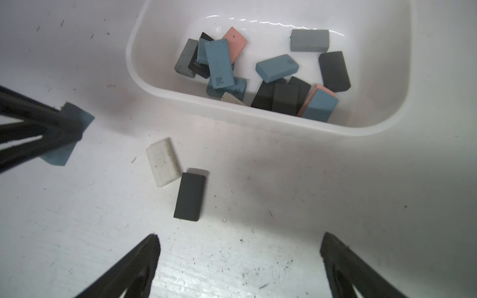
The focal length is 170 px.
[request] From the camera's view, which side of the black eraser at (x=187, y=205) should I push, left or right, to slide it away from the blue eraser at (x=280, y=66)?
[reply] right
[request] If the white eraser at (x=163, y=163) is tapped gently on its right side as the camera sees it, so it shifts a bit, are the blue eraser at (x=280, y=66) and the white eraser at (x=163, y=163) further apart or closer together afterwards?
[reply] further apart
